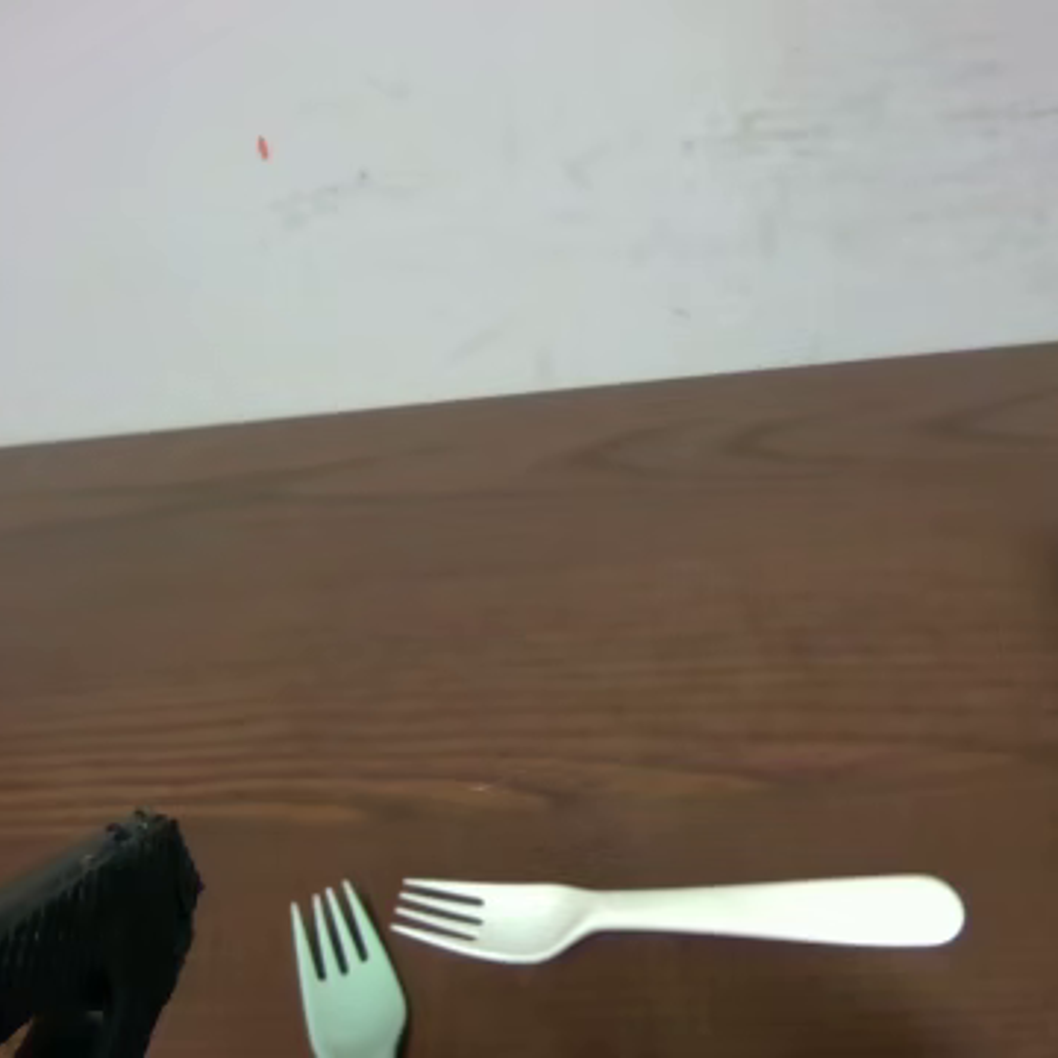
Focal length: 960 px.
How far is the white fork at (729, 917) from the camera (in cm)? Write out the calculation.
True size ~ 16.6 cm
Edge pixels: (395, 922), (965, 915)
Size in pixels = sqrt((965 - 395)**2 + (922 - 915)**2) = 570 px
Distance from the camera = focal length * true size / size in pixels = 960 * 16.6 / 570 = 28.0 cm
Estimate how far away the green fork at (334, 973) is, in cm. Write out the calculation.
True size ~ 2.8 cm
Edge pixels: (297, 980), (393, 964)
Size in pixels = sqrt((393 - 297)**2 + (980 - 964)**2) = 97 px
Distance from the camera = focal length * true size / size in pixels = 960 * 2.8 / 97 = 27.7 cm
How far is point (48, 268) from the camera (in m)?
0.55
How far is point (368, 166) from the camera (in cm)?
52.3
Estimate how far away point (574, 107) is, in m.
0.51
